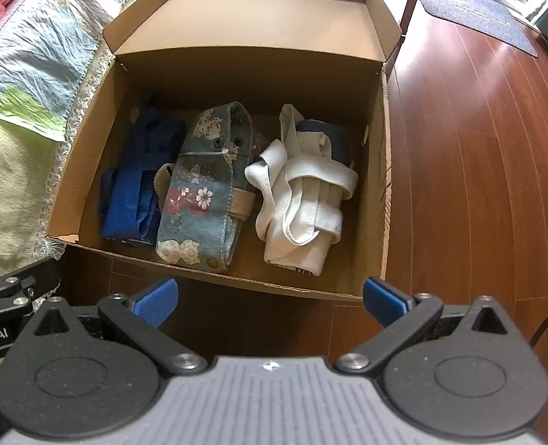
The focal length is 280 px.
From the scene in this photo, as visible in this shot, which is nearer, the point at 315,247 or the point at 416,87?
the point at 315,247

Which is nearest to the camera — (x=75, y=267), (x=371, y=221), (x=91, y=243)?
(x=371, y=221)

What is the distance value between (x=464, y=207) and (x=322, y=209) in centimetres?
42.6

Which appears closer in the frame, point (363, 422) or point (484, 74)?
point (363, 422)

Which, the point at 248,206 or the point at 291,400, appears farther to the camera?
the point at 248,206

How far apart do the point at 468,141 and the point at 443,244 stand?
0.908ft

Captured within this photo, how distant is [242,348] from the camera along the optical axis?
0.479 metres

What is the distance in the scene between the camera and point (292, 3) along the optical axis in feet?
1.050

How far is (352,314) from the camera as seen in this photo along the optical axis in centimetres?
48.1

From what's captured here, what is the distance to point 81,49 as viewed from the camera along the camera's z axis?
33.3cm

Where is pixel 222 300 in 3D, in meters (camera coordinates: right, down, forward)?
(-0.092, 0.143, 0.499)

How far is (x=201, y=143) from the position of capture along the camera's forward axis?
0.302m

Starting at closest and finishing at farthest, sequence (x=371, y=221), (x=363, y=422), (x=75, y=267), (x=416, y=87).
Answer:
(x=363, y=422)
(x=371, y=221)
(x=75, y=267)
(x=416, y=87)

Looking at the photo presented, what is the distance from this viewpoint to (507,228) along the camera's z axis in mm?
499

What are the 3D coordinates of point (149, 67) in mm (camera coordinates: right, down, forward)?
(-157, -193, 295)

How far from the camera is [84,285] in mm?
505

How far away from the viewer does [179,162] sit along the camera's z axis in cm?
31.3

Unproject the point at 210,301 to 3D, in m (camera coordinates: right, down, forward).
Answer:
(-0.116, 0.145, 0.500)

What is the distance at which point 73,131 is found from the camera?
36.9cm

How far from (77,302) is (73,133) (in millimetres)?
359

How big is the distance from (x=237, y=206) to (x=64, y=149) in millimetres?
313

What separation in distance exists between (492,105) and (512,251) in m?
0.410

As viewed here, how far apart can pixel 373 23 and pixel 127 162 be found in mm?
377
